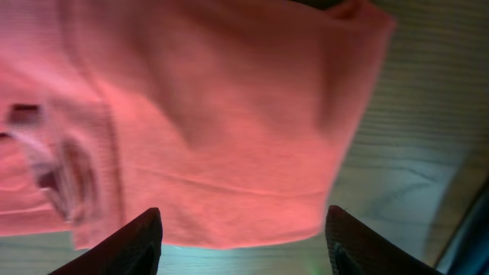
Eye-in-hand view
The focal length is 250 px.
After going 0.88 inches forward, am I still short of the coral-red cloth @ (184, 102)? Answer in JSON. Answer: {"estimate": true}
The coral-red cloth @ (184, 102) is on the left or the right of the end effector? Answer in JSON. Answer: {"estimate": "left"}
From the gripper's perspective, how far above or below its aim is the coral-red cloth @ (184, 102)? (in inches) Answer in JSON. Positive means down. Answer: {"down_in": -1.5}
